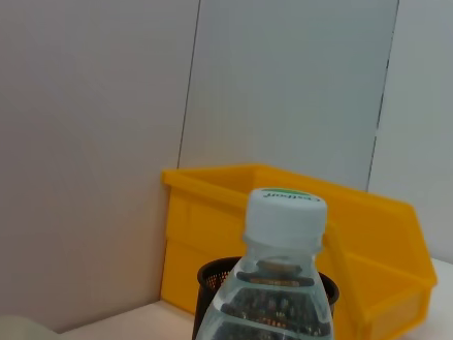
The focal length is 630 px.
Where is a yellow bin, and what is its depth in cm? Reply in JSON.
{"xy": [376, 257], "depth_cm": 58.4}
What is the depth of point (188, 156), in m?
0.576
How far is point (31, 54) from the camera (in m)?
0.425
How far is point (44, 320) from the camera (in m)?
0.475
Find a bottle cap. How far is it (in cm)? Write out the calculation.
Location: (284, 217)
Endpoints: (246, 213), (324, 224)
Size in the image = sqrt((324 - 246)**2 + (224 - 213)**2) = 79 px
Real size ~ 3.0 cm
Distance = focal length * real size / size in the image = 630 * 3.0 / 79 = 23.9 cm
